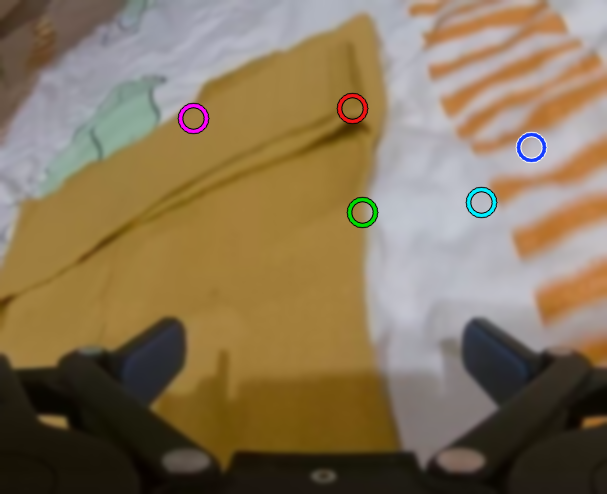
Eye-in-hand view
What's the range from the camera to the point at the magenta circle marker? 37.7cm
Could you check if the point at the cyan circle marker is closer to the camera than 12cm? nope
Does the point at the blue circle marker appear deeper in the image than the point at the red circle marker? nope
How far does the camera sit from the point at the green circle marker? 23.1cm
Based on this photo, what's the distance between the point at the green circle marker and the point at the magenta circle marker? 21.2cm
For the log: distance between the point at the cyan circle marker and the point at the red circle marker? 10.5cm
